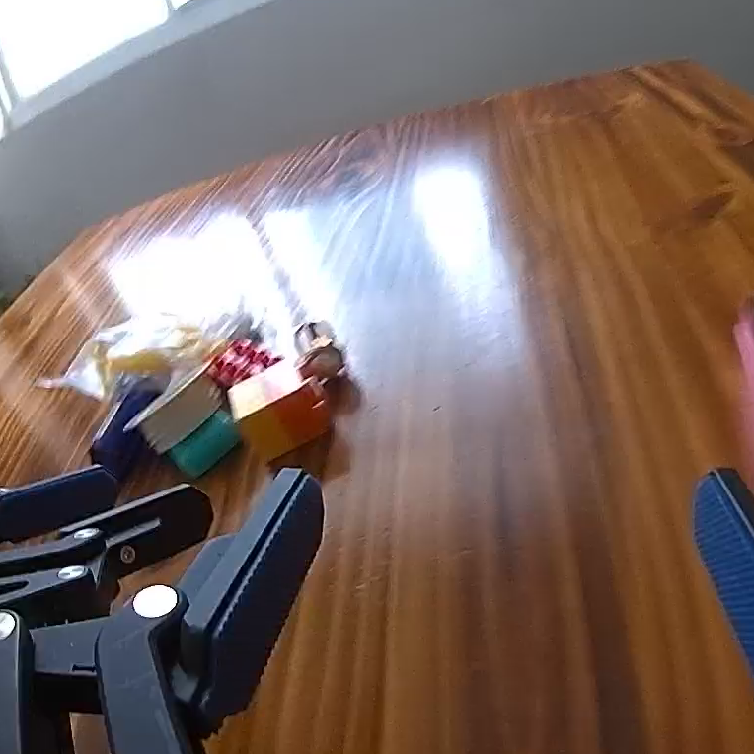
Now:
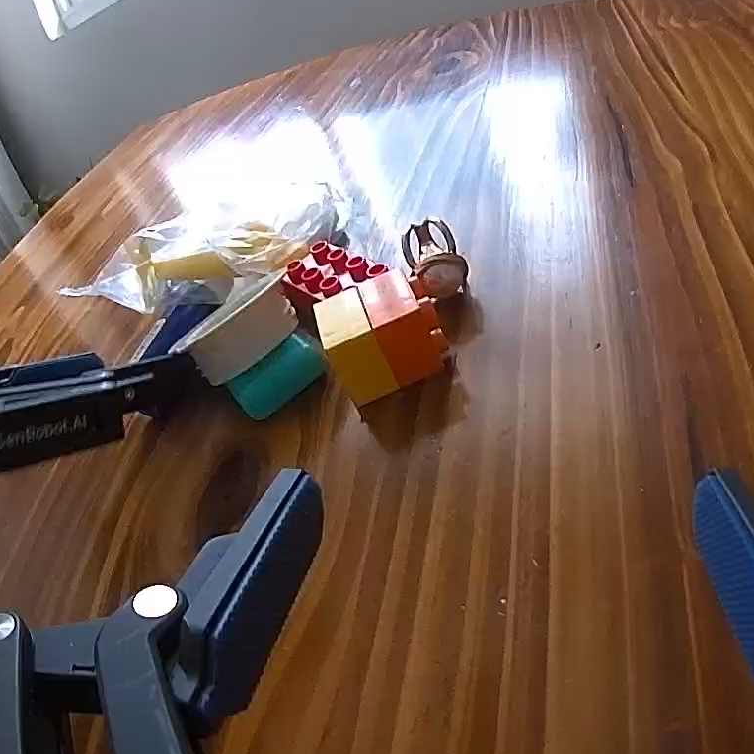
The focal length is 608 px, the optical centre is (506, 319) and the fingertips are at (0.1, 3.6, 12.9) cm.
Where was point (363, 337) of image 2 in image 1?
[263, 410]
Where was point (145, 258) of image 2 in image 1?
[102, 355]
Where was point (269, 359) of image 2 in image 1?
[200, 431]
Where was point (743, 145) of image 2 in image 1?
[577, 232]
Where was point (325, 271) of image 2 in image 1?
[239, 363]
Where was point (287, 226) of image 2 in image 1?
[210, 328]
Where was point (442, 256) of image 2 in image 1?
[323, 348]
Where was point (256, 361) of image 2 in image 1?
[190, 433]
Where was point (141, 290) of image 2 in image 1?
[100, 381]
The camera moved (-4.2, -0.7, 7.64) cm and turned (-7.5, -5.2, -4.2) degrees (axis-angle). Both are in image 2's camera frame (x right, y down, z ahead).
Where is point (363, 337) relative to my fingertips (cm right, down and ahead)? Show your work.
In image 1: (263, 410)
Lens distortion: too large to triangulate
Depth ≈ 21.1 cm
Right of the camera = (x - centre x) · depth / focal length = (363 - 506) · 21.1 / 608 = -5.0 cm
Down from the camera = (y - centre y) · depth / focal length = (337 - 319) · 21.1 / 608 = 0.6 cm
From the fingertips = (right, down, depth) - fingertips = (-5.0, 0.6, 21.1) - (0.1, 3.6, 12.9) = (-5.1, -3.0, 8.2) cm
If I closed now, would that point be between the fingertips? no
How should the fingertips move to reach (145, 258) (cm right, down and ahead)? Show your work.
In image 1: (102, 355)
Lens distortion: too large to triangulate
Depth ≈ 24.4 cm
Right of the camera ≈ -16.7 cm
Down from the camera ≈ -2.8 cm
From the fingertips = (right, down, depth) - fingertips = (-16.7, -2.8, 24.4) - (0.1, 3.6, 12.9) = (-16.8, -6.4, 11.5) cm
If I closed now, would that point be between the fingertips? no
